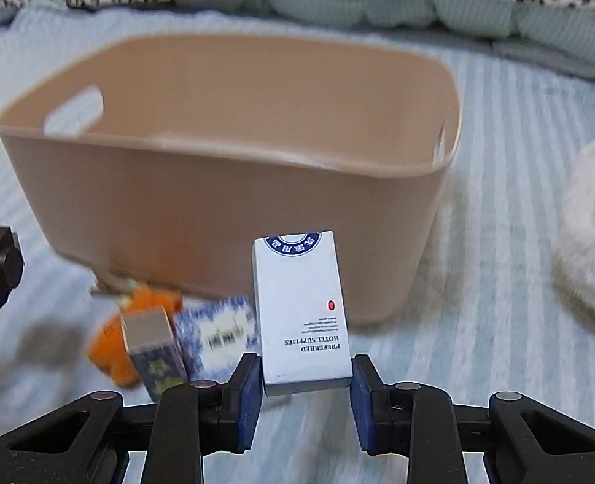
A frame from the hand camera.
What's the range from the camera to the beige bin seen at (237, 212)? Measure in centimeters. 22.5 centimeters.
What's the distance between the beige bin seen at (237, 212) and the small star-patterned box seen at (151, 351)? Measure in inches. 3.1 inches.
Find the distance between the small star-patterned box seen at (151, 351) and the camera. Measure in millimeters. 206 millimeters.
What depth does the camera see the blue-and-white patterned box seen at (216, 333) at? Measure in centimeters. 24.7 centimeters.
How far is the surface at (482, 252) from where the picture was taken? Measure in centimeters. 32.5 centimeters.
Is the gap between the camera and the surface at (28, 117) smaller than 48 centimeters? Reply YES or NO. YES.
